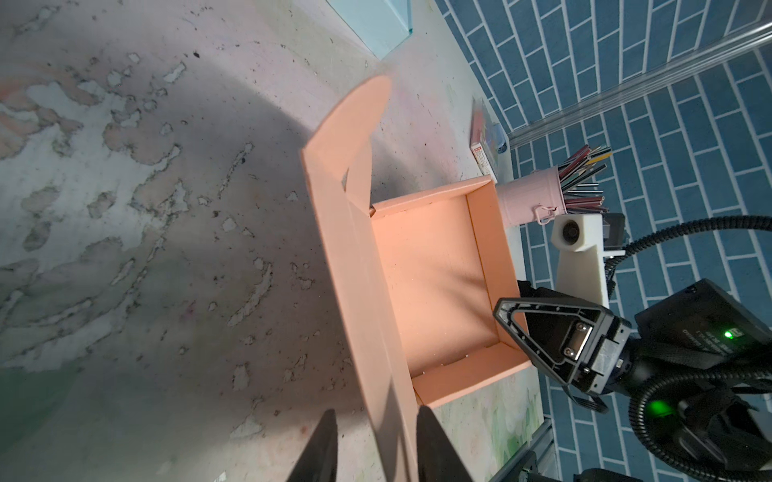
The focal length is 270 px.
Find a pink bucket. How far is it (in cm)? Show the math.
Pixel: (532, 201)
Opposite edges: (526, 176), (535, 220)
Span in the image = √((535 - 526)² + (220 - 176)²) = 45 px
True span ≈ 8.7 cm
Distance = focal length · true span / span in the image = 270 · 8.7 / 45 = 52.2 cm
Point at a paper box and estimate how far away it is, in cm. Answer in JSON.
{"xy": [419, 260], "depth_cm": 24.0}
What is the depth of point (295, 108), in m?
0.203
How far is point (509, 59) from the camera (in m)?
0.622
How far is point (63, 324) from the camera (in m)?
0.102
